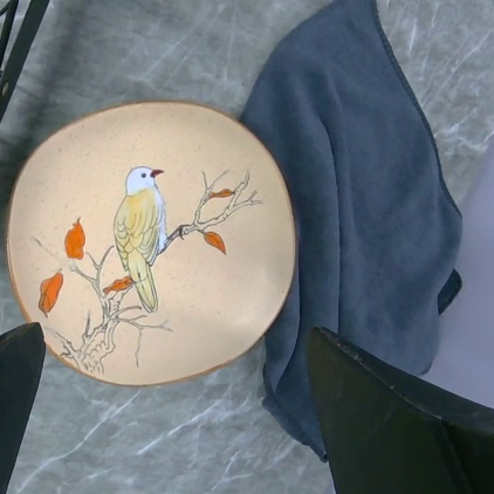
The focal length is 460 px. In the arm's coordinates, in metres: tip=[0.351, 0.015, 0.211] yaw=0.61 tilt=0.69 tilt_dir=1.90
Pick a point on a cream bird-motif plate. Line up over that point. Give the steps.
Cream bird-motif plate: at (151, 246)
Where the gripper would land: (124, 249)
Error right in the picture: about 0.019 m
Error up in the picture: about 0.001 m
Picture right, in the arm's axes = (cos(yaw), sin(yaw)) = (cos(0.61), sin(0.61)) = (0.820, 0.573)
Picture up, in the arm's axes = (-sin(yaw), cos(yaw)) = (-0.573, 0.820)
Move = error right * picture right + error up * picture up = 0.019 * (0.820, 0.573) + 0.001 * (-0.573, 0.820) = (0.015, 0.012) m
Target = tip + move = (0.351, 0.015) + (0.015, 0.012) = (0.366, 0.027) m
Distance to move = sqrt(0.015^2 + 0.012^2) = 0.019 m
Already lined up (within 0.02 m)? 0.019 < 0.02, so yes
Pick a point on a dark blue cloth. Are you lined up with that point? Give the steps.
Dark blue cloth: at (334, 110)
Where the gripper would land: (124, 249)
Error right in the picture: about 0.154 m
Error up in the picture: about 0.098 m
Picture right, in the arm's axes = (cos(yaw), sin(yaw)) = (cos(0.61), sin(0.61)) = (0.820, 0.573)
Picture up, in the arm's axes = (-sin(yaw), cos(yaw)) = (-0.573, 0.820)
Move = error right * picture right + error up * picture up = 0.154 * (0.820, 0.573) + 0.098 * (-0.573, 0.820) = (0.070, 0.169) m
Target = tip + move = (0.351, 0.015) + (0.070, 0.169) = (0.421, 0.184) m
Distance to move = sqrt(0.070^2 + 0.169^2) = 0.183 m
Lined up (within 0.02 m)? 0.183 >= 0.02, so no
